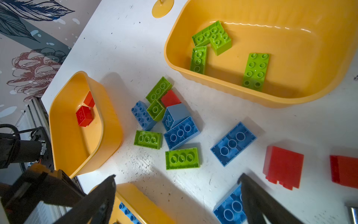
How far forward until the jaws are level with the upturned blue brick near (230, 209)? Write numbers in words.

Four centimetres

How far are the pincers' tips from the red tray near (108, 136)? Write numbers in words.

Twenty-two centimetres

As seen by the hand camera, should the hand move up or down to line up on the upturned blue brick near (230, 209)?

Down

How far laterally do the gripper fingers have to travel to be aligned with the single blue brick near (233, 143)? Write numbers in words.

Right nine centimetres

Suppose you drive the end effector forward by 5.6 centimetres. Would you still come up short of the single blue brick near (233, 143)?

Yes

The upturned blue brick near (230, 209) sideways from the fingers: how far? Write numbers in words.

Right seven centimetres

